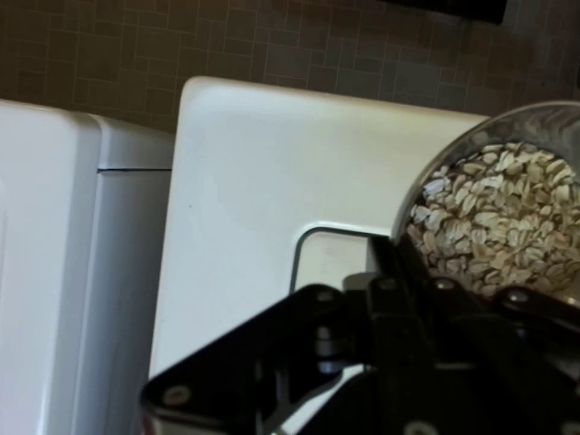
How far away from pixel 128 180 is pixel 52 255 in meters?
0.093

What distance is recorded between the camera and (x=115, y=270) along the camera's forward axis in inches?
14.04

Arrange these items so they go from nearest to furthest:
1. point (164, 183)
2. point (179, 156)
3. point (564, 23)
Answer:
point (179, 156), point (164, 183), point (564, 23)

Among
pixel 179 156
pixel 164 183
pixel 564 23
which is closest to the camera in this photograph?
pixel 179 156

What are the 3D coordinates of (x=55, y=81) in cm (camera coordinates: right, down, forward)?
(-61.1, -35.5, 118.7)

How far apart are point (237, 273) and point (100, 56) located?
3.602 feet

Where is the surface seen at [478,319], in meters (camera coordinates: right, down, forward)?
(0.044, 0.024, 0.101)

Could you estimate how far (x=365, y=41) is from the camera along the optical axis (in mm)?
1134

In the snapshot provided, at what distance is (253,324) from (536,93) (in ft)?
4.112

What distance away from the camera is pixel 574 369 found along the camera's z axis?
104 millimetres

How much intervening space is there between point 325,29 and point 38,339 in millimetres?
1045

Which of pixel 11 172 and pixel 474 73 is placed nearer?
pixel 11 172

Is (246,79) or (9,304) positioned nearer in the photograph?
(9,304)

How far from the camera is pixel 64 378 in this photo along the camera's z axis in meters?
0.308

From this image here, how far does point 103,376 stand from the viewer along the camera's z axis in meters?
0.361

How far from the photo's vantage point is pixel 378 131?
0.895ft

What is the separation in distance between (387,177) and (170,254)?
0.477 ft

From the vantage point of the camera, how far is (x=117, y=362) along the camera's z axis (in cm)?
38.2

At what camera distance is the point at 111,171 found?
0.331m

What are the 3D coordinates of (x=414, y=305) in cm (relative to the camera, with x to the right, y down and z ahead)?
(3.5, 2.5, 12.3)

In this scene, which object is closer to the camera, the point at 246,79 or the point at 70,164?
the point at 70,164

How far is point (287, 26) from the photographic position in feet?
3.743

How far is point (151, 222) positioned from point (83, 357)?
13.4cm
